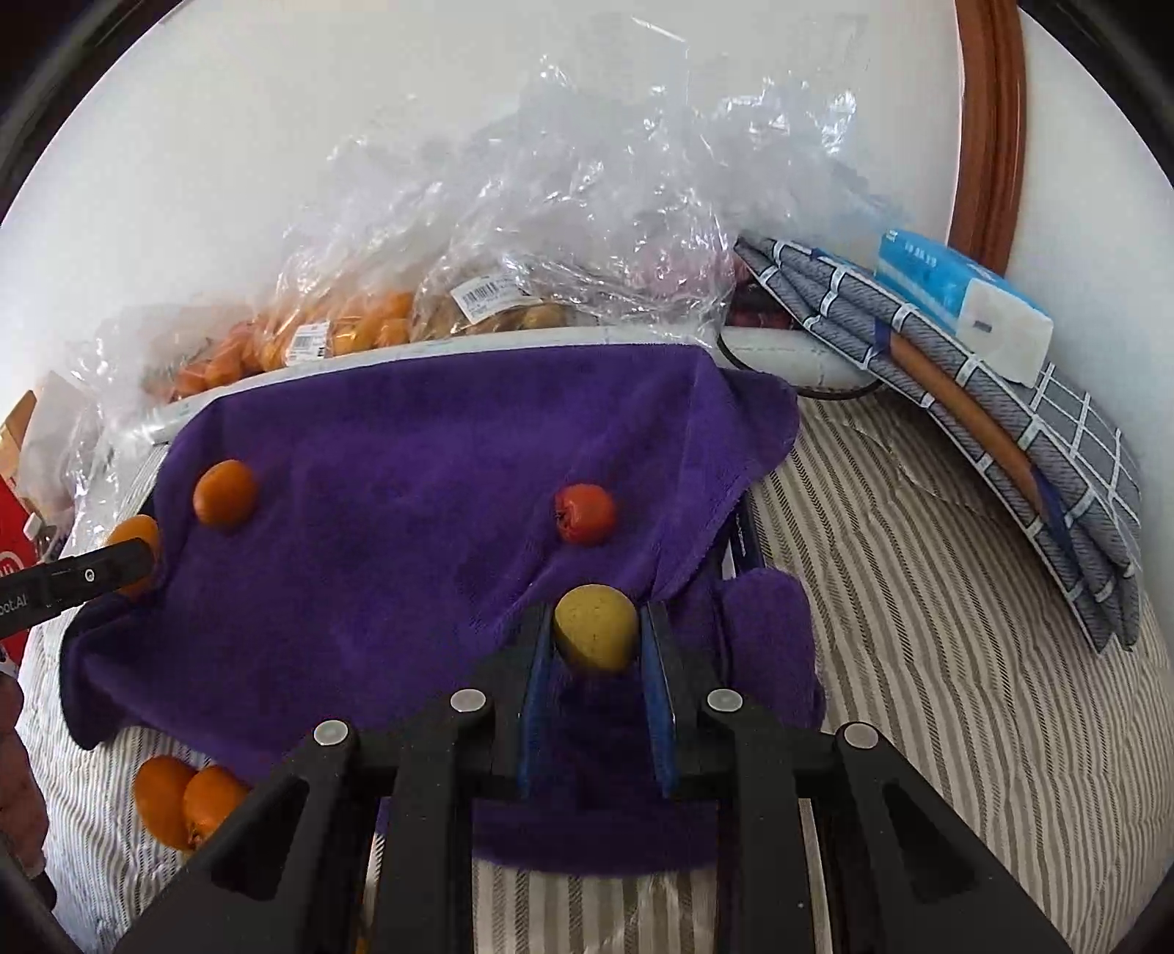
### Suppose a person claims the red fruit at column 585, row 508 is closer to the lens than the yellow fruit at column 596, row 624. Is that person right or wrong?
Wrong.

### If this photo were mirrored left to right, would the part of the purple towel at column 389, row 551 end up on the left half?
No.

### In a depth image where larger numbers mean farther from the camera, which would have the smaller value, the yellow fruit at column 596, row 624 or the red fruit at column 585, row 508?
The yellow fruit.

